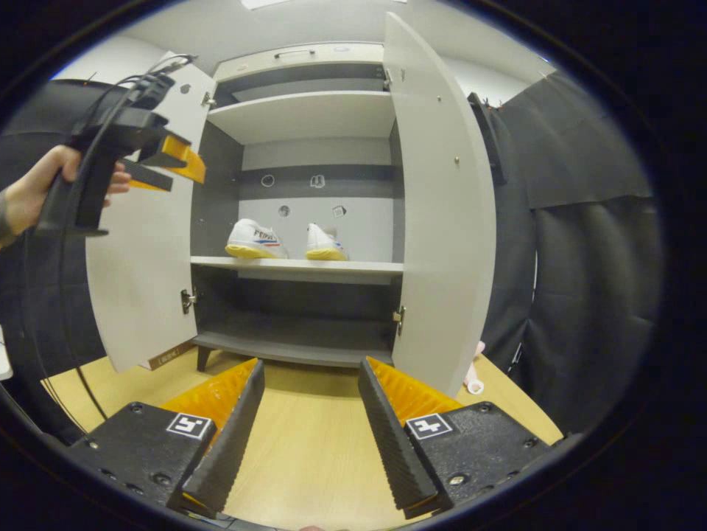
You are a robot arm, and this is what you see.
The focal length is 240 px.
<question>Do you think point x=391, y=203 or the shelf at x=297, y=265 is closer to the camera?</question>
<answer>shelf at x=297, y=265</answer>
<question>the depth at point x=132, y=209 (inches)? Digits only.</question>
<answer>10.5</answer>
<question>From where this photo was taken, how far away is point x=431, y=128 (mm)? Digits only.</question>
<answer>242</answer>
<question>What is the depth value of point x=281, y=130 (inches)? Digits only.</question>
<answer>23.4</answer>
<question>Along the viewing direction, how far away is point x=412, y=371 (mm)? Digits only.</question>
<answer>310</answer>
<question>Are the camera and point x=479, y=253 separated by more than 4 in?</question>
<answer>yes</answer>
